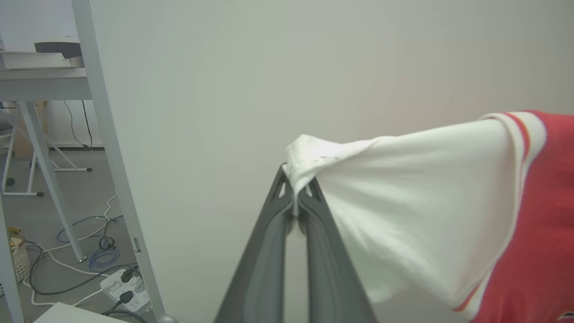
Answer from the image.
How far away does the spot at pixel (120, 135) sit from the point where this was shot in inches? 12.9in
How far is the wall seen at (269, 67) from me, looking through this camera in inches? 11.1in
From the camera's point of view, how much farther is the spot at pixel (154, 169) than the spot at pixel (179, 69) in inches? 2.1in
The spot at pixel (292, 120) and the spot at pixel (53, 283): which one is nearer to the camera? the spot at pixel (292, 120)
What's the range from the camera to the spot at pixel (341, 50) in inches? 10.7in
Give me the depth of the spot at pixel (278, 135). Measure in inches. 12.2in
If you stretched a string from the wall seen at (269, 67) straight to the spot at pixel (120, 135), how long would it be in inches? 9.7in
